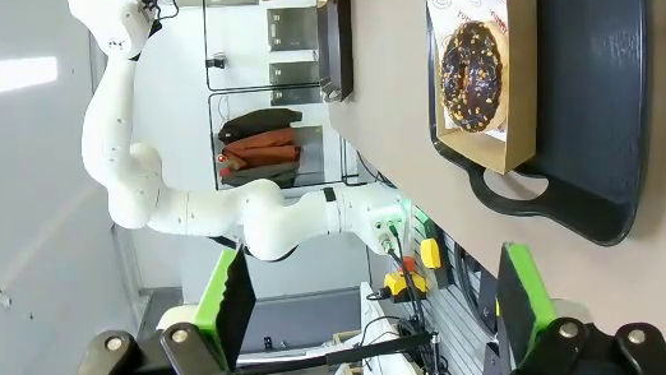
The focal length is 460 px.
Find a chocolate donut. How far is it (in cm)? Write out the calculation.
Location: (473, 60)
Edges: (474, 22), (474, 132)
Apparent size = 132 - 22 = 110 px
Actual size ≈ 9.0 cm
Distance = focal length · actual size / apparent size = 460 · 9.0 / 110 = 37.6 cm
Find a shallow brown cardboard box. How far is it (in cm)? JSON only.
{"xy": [499, 156], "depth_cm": 34.5}
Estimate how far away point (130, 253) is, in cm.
419.8
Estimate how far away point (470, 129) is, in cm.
38.3
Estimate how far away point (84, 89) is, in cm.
363.2
